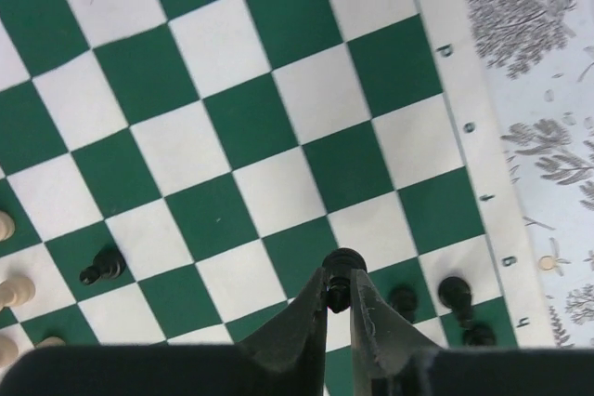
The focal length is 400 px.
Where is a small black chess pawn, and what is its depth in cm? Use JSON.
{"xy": [108, 267], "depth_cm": 20.7}
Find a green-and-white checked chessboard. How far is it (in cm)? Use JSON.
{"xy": [230, 135], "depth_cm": 19.7}
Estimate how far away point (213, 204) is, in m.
0.205
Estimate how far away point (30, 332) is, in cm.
22.5
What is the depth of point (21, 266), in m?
0.215
